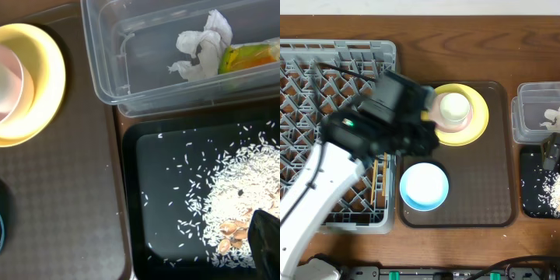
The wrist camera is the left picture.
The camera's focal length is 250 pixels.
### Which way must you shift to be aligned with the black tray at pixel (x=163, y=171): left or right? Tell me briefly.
Right, I think.

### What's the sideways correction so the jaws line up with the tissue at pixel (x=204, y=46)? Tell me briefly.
Maybe 0.093 meters right.

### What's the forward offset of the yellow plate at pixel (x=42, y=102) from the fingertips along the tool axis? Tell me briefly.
0.281 meters forward.

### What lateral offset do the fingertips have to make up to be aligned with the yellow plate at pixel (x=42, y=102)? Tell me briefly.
Should be 0.116 meters left.

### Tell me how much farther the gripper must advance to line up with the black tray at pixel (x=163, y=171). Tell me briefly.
Roughly 0.201 meters ahead of the tips.

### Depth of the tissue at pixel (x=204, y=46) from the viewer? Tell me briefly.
I'd estimate 0.288 meters.

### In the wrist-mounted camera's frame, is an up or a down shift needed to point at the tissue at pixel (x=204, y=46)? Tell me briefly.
That's a move up.

